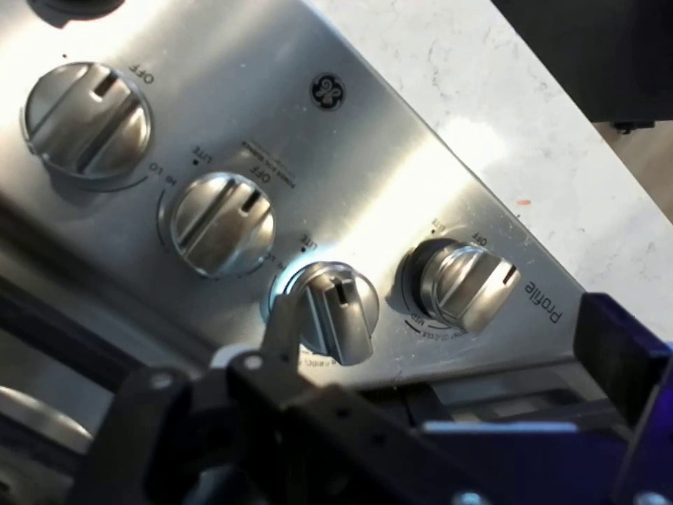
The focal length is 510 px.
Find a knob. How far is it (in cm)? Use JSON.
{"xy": [85, 109], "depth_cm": 16.9}
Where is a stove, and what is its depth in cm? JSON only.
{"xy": [197, 172], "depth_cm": 22.3}
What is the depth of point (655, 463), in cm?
7.7
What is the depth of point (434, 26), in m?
0.252
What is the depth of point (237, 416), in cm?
11.3
